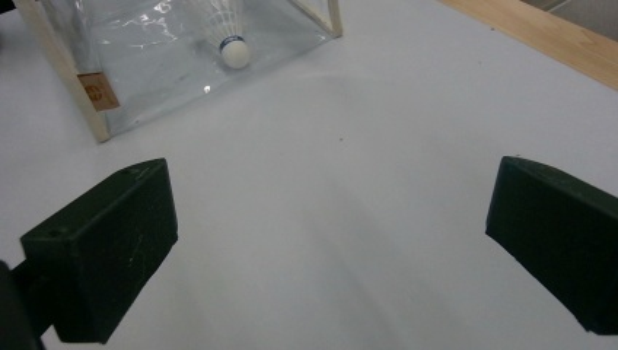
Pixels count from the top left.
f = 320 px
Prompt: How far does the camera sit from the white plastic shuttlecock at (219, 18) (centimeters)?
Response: 35.1

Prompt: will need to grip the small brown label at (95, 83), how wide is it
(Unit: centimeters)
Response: 1.8

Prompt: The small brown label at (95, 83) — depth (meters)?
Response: 0.235

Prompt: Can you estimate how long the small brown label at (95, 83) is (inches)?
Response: 1.1

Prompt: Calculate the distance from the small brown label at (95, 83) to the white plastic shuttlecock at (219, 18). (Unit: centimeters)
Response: 16.9

